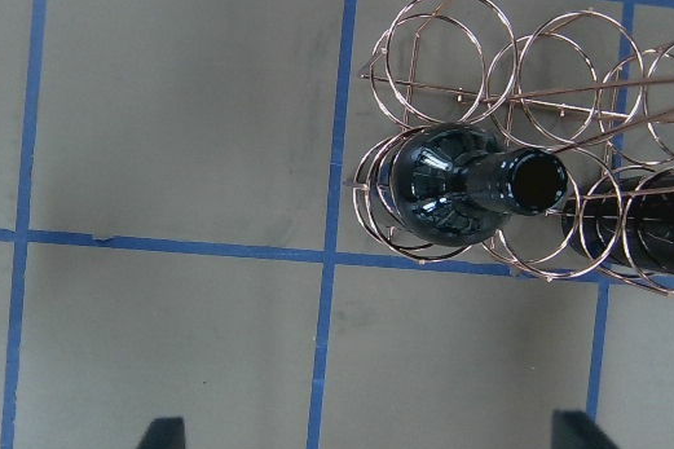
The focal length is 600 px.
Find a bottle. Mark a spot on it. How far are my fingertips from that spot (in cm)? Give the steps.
Where the fingertips would meet: pixel (363, 422), depth ≈ 16.0 cm
Bottle: pixel (453, 186), depth ≈ 31.2 cm
Forward = object depth - fingertip depth = 31.2 - 16.0 = 15.2 cm
Right of the fingertips ≈ 5.8 cm
Down from the fingertips ≈ -6.7 cm
Straight-line distance = √(forward² + right² + down²) = √(15.2² + 5.8² + (-6.7)²) = 17.6 cm
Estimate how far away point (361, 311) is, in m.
0.500
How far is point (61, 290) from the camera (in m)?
0.480
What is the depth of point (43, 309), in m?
0.479
